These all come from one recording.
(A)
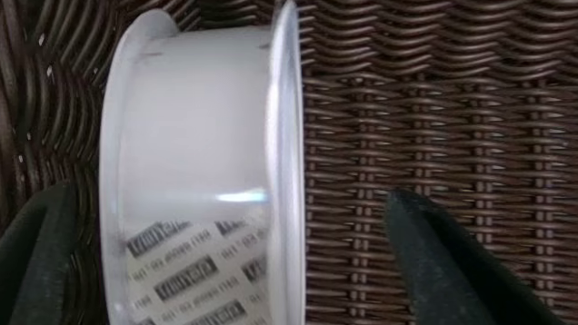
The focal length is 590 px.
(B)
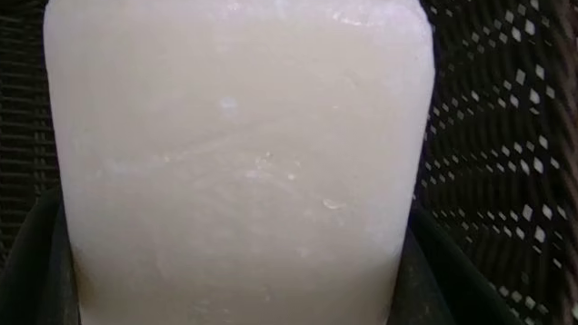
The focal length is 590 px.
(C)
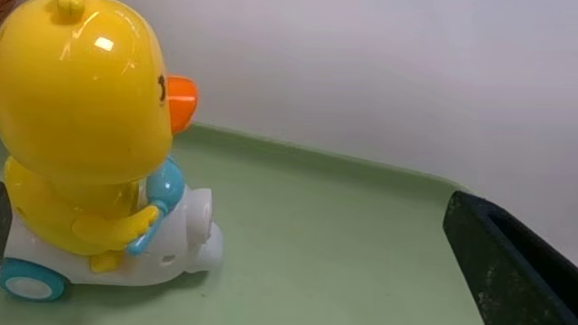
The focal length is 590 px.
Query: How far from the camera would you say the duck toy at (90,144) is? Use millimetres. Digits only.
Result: 149
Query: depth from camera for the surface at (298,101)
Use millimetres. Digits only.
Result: 320
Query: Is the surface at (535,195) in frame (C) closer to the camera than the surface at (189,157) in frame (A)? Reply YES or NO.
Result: NO
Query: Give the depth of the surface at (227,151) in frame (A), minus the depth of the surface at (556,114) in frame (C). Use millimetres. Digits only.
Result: -234
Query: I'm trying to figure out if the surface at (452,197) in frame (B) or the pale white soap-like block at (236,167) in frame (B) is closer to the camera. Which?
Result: pale white soap-like block at (236,167) in frame (B)
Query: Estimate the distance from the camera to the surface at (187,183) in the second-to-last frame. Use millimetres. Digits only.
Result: 103
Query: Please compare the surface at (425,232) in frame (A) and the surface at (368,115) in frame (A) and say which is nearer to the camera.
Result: surface at (425,232) in frame (A)
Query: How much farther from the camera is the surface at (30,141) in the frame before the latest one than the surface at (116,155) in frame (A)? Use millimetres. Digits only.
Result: 148
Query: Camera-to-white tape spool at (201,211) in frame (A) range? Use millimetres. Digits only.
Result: 113
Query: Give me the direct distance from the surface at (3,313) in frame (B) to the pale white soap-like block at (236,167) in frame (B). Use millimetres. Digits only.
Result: 46
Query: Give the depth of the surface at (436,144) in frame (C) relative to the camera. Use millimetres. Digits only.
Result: 319
